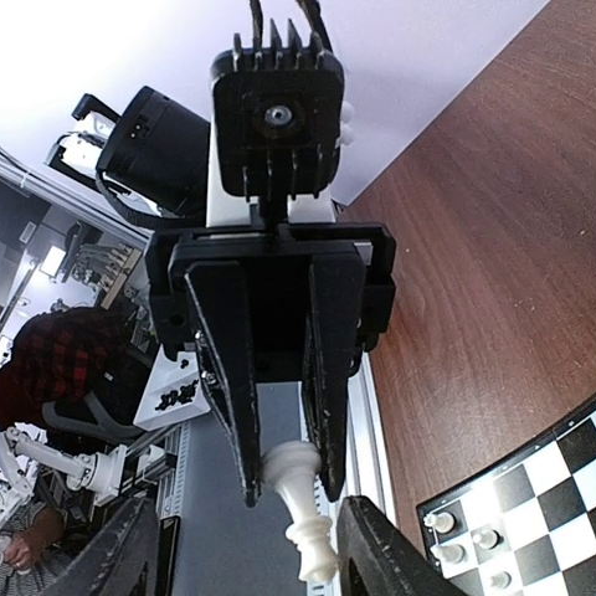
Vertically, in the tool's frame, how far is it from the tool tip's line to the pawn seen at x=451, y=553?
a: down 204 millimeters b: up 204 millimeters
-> a: down 204 millimeters
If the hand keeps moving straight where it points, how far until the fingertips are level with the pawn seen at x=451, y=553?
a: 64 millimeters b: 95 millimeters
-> b: 95 millimeters
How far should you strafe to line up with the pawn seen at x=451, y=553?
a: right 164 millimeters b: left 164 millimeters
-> a: right 164 millimeters
